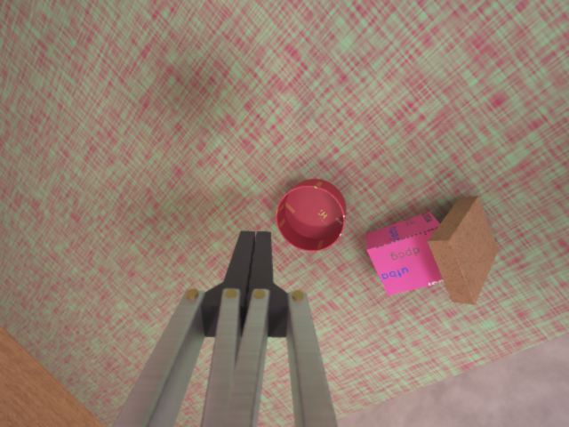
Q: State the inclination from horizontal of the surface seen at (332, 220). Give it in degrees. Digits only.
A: 0
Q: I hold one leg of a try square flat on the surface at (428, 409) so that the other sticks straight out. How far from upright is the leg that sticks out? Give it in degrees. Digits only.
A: 90
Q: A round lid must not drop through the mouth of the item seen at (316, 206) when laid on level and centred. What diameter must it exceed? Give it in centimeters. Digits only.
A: 6.1
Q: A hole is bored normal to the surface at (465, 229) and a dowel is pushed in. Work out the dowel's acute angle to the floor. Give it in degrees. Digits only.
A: 33
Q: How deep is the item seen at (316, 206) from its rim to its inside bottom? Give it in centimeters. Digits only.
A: 2.8
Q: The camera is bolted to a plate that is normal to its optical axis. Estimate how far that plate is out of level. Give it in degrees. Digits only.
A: 24
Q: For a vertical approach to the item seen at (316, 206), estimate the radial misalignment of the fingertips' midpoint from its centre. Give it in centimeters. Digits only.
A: 2.2
